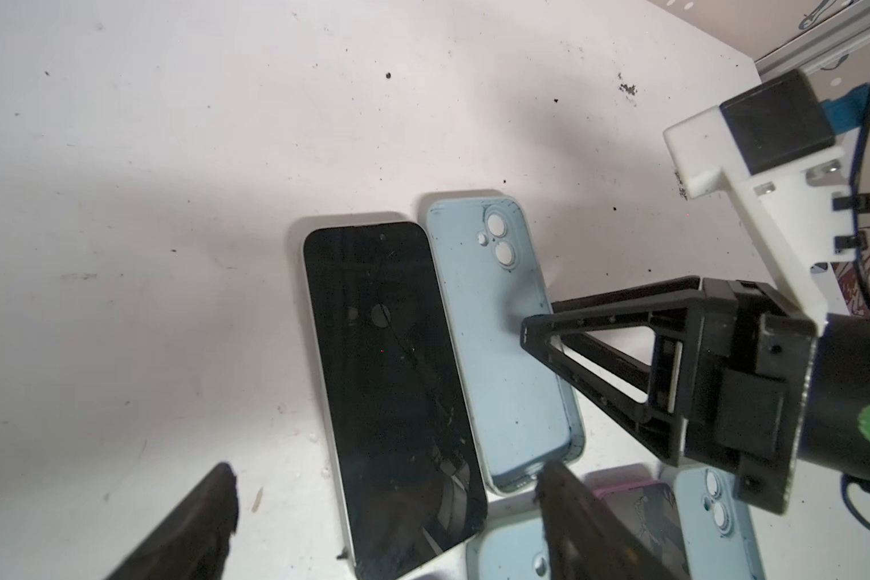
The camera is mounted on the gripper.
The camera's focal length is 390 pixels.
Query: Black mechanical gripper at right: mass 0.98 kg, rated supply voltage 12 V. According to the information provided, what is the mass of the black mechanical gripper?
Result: The mass of the black mechanical gripper is 0.98 kg.
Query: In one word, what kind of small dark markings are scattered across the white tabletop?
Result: Specks.
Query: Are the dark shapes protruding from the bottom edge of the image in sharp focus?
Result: No, the dark shapes at the bottom edge appear blurred.
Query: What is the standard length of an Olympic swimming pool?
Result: An Olympic swimming pool is 50 metres long.
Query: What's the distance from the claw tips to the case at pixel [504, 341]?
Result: ~15.0 cm
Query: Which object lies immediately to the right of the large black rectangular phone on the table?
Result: A light blue phone case lies immediately to the right of the black phone.
